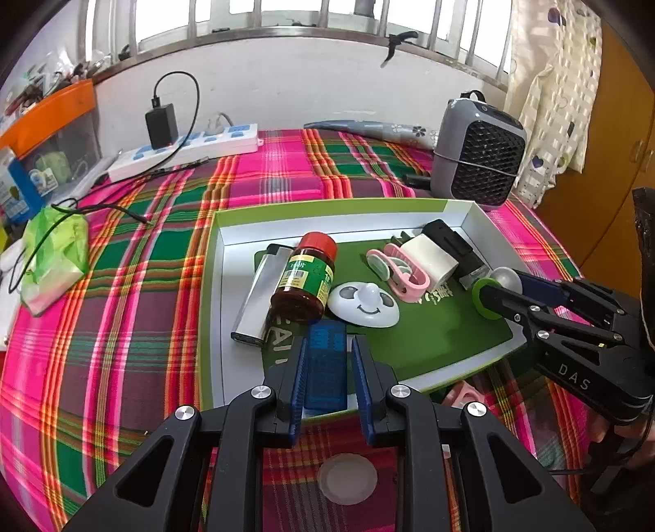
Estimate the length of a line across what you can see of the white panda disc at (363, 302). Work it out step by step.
Real size ~ 2.6 cm
Edges: (362, 326), (365, 282)
Size in the image = sqrt((365 - 362)**2 + (326 - 282)**2) = 44 px
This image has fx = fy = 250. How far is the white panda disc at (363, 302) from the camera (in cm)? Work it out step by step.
Depth = focal length * real size / size in the image = 250 * 2.6 / 44 = 14.8 cm
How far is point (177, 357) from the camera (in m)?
0.13
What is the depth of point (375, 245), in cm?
20.7
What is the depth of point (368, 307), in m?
0.14
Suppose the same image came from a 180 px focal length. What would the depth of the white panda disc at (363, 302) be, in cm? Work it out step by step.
Depth = focal length * real size / size in the image = 180 * 2.6 / 44 = 10.6 cm
